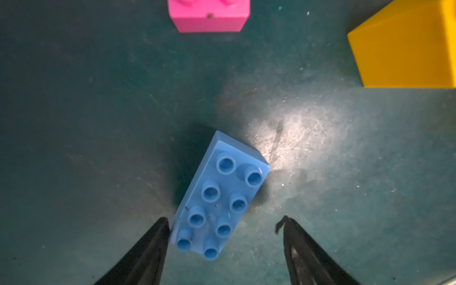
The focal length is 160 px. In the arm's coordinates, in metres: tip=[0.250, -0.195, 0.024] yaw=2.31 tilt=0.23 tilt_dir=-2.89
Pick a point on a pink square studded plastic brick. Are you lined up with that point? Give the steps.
Pink square studded plastic brick: pixel (197, 16)
Spot straight below the gripper: (226, 229)
Error right in the image ≈ -0.011 m
Error up in the image ≈ 0.102 m
Image right, in the arm's axes = (cos(yaw), sin(yaw)) = (cos(2.31), sin(2.31)) = (-0.674, 0.739)
Image up, in the arm's axes = (-sin(yaw), cos(yaw)) = (-0.739, -0.674)
Move = error right × image right + error up × image up = -0.011 × (-0.674, 0.739) + 0.102 × (-0.739, -0.674) = (-0.068, -0.077) m
New position = tip + move = (0.250, -0.195) + (-0.068, -0.077) = (0.182, -0.272) m
Length of the move = √((-0.068)² + (-0.077)²) = 0.103 m
Lined up (within 0.02 m)? 0.103 ≥ 0.02, so no
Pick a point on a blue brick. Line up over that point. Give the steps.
Blue brick: pixel (231, 173)
Spot straight below the gripper: (226, 229)
Error right in the image ≈ 0.003 m
Error up in the image ≈ 0.036 m
Image right, in the arm's axes = (cos(yaw), sin(yaw)) = (cos(2.31), sin(2.31)) = (-0.674, 0.739)
Image up, in the arm's axes = (-sin(yaw), cos(yaw)) = (-0.739, -0.674)
Move = error right × image right + error up × image up = 0.003 × (-0.674, 0.739) + 0.036 × (-0.739, -0.674) = (-0.029, -0.022) m
New position = tip + move = (0.250, -0.195) + (-0.029, -0.022) = (0.221, -0.217) m
Length of the move = √((-0.029)² + (-0.022)²) = 0.036 m
Already lined up (within 0.02 m)? 0.036 ≥ 0.02, so no
